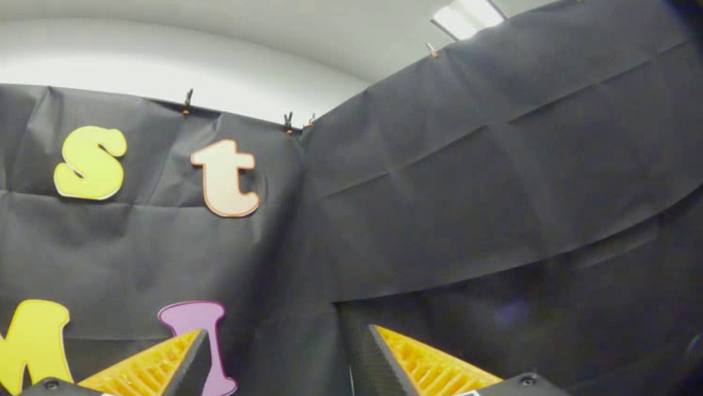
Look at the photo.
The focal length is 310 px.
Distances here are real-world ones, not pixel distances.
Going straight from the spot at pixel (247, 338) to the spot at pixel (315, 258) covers 0.47 meters.
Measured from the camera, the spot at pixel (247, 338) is 0.85 meters away.
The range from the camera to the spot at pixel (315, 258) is 1.20 meters.
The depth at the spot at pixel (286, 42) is 2.89 meters.
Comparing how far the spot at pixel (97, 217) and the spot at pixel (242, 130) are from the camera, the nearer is the spot at pixel (97, 217).
